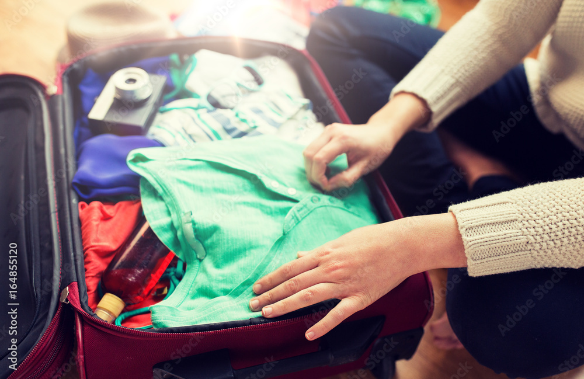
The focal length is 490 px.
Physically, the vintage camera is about thirteen centimetres in length.
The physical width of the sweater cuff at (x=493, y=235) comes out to nine centimetres.
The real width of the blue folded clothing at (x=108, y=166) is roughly twelve centimetres.
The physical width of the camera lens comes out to five centimetres.
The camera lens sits seventy-four centimetres from the camera.
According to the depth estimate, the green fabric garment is sixty-three centimetres from the camera.
